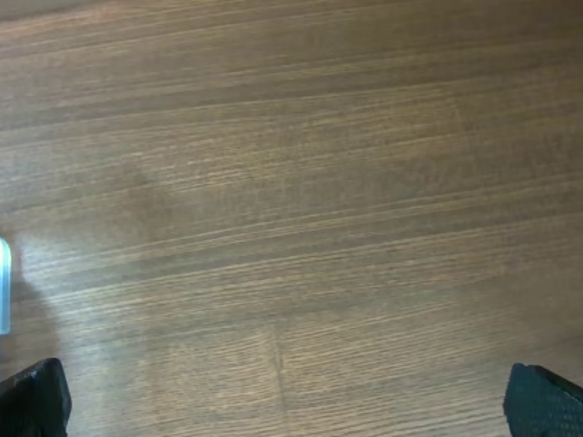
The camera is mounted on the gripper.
What's the z-distance of the point at <392, 2> from the camera (cm)?
38.3
Work out how far the point at <249, 95> is from the camera's viewpoint. Report lengths in cm.
36.0
Quick one: depth of the point at <367, 211> (cm)?
33.3
What distance is the point at <115, 147> from the camera at (cm)?
34.9
